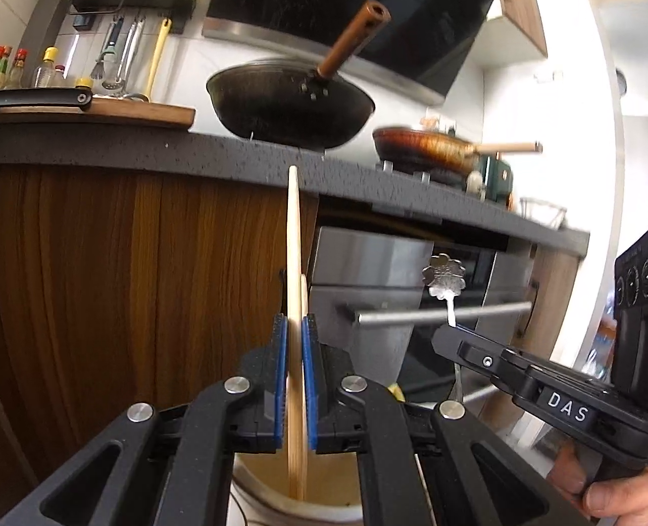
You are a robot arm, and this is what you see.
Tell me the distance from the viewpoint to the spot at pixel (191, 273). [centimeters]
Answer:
About 33.1 centimeters.
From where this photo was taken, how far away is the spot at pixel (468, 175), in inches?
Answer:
Its depth is about 30.9 inches.
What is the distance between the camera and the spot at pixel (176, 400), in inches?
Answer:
Depth: 14.2 inches.
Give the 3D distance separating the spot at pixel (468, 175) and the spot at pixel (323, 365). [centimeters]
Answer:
Around 85.3 centimeters, point to point.
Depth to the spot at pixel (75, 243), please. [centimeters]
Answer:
26.3 centimeters, roughly.
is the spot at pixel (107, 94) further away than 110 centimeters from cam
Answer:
No.
